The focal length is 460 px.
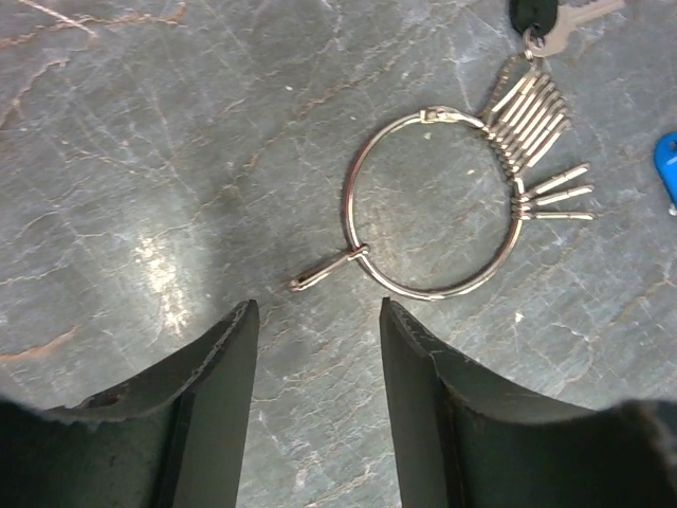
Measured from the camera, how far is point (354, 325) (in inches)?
8.04

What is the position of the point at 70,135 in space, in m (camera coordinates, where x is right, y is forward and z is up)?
(-0.104, 0.172, 0.046)

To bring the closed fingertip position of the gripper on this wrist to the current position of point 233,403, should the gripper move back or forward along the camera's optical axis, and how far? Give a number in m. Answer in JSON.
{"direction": "back", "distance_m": 0.040}

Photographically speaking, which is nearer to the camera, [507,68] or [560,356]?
[507,68]

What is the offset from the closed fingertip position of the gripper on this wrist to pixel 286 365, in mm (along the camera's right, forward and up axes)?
(-17, 51, -30)

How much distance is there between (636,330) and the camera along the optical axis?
235 millimetres

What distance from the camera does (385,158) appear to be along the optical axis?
7.81 inches

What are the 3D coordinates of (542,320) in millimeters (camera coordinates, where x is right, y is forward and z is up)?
(98, 223, -32)

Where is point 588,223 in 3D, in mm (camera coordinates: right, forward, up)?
(120, 222, 15)

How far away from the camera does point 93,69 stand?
17.1 centimetres

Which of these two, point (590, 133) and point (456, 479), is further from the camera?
point (590, 133)

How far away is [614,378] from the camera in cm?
23.6

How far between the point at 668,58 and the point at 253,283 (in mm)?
221

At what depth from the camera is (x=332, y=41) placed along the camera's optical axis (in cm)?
18.8

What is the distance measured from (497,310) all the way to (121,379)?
0.559 feet

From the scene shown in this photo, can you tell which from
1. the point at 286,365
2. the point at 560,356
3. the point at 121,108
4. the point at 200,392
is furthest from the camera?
the point at 560,356

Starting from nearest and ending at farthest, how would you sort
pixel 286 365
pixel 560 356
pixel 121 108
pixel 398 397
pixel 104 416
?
pixel 104 416
pixel 398 397
pixel 121 108
pixel 286 365
pixel 560 356

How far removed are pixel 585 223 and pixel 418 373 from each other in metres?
0.170

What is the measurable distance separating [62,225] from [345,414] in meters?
0.144

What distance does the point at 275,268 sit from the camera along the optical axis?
194mm

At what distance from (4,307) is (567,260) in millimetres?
247

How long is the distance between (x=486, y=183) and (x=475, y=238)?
0.025m

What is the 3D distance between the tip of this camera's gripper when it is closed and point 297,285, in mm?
43

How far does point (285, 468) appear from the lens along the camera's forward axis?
20.6 cm

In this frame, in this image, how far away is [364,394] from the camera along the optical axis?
0.209 meters

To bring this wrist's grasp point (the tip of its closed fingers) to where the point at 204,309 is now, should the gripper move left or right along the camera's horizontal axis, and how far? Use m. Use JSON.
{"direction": "left", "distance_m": 0.050}

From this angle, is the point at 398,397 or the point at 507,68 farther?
the point at 507,68
